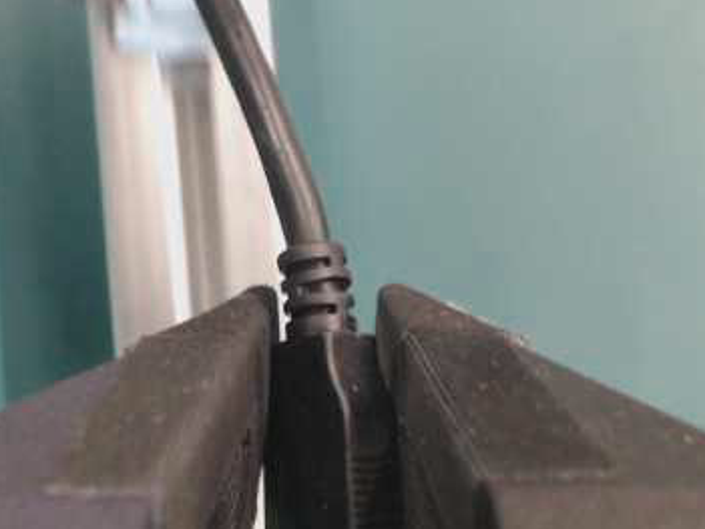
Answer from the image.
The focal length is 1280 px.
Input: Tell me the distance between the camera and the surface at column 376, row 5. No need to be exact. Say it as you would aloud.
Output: Twenty-five centimetres.
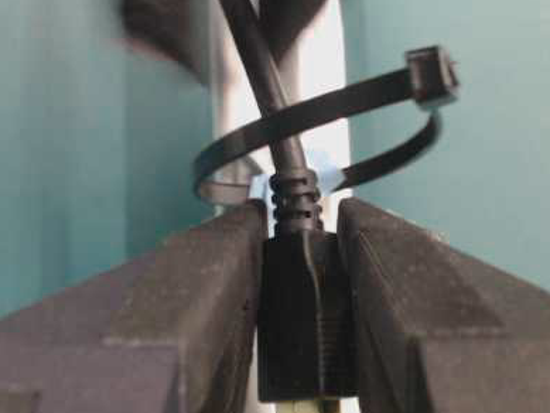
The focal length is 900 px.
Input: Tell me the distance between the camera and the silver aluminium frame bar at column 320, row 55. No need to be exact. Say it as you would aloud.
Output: Twenty centimetres.
